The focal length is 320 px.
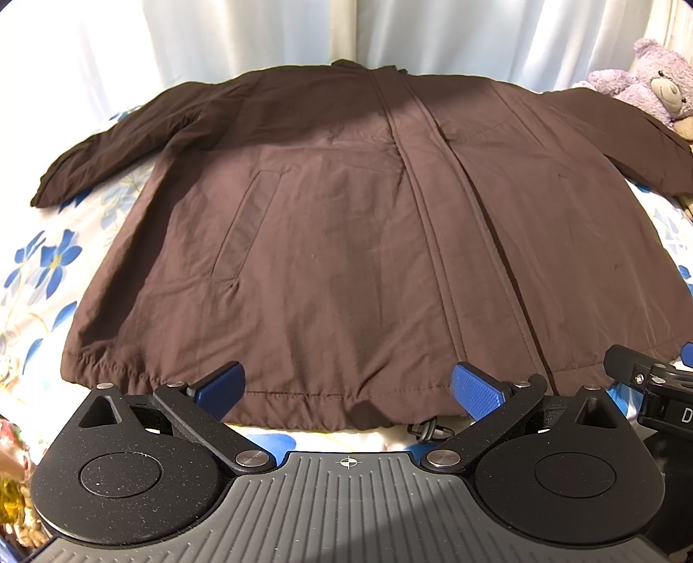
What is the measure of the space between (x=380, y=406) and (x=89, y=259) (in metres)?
0.36

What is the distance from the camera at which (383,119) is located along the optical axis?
396 mm

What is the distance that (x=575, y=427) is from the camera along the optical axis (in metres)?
0.06

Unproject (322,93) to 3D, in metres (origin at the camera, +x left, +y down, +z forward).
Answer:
(0.037, -0.296, 0.441)

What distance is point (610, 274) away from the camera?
250 millimetres

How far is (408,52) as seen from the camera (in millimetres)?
584

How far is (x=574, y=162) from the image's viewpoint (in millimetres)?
351

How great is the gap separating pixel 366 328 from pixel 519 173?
0.28 m

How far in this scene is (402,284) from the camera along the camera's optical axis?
0.801ft

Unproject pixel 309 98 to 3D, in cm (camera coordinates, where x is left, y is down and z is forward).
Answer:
(5.5, -28.0, 42.9)

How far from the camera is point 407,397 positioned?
0.20m

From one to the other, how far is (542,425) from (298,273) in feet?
0.67

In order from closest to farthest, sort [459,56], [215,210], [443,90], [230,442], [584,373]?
[230,442]
[584,373]
[215,210]
[443,90]
[459,56]

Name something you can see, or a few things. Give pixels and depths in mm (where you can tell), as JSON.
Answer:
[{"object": "dark brown jacket", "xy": [347, 225], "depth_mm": 278}, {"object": "flowered bed sheet", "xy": [48, 260]}, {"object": "drawstring toggle", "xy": [429, 430], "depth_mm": 183}]

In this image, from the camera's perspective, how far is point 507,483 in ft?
0.16

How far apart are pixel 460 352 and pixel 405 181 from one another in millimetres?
186

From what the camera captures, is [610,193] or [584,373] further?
[610,193]

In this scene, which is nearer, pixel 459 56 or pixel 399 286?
pixel 399 286
